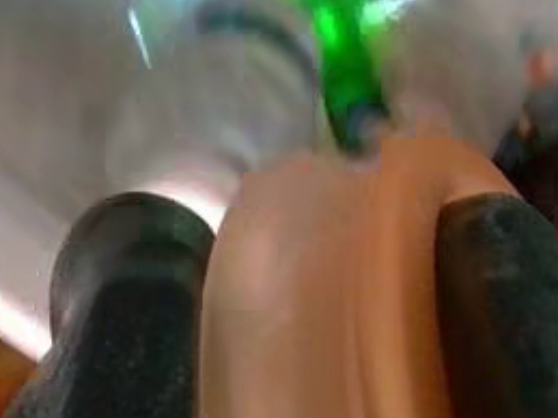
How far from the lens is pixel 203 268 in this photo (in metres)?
0.088

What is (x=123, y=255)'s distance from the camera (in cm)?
8.6

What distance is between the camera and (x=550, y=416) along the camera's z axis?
0.201ft

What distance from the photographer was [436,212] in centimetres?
9.2

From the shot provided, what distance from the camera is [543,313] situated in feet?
0.228

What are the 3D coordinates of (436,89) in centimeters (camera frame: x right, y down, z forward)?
(7.7, -5.8, 43.2)

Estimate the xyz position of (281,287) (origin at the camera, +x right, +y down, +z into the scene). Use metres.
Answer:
(0.000, 0.007, 0.082)

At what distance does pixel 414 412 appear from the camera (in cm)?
6.9

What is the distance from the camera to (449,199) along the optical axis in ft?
0.311

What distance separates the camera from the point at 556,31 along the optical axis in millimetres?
448

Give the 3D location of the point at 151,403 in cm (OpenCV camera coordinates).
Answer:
(-1.0, 1.5, 6.7)

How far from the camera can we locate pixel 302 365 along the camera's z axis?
7.4cm
